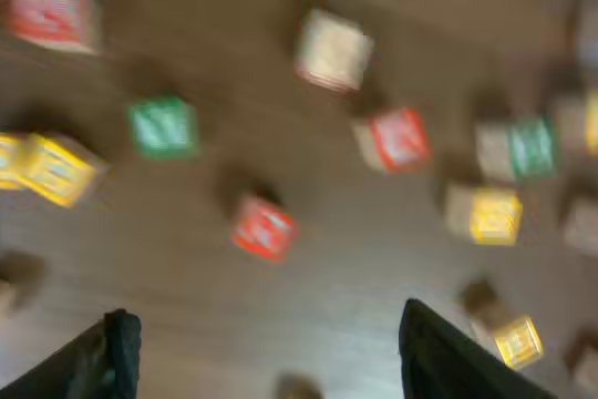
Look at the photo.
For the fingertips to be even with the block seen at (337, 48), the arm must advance 16 cm.
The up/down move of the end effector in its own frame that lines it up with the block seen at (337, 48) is 6 cm up.
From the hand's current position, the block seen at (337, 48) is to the right.
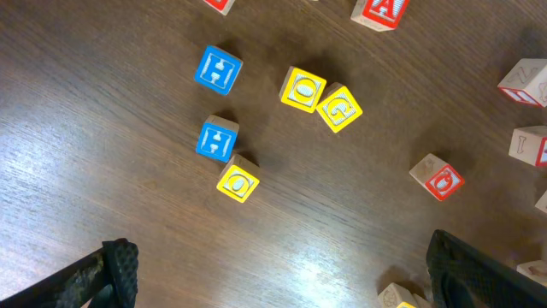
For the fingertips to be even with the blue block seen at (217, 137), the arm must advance 15 cm.
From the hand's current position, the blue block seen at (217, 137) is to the left.
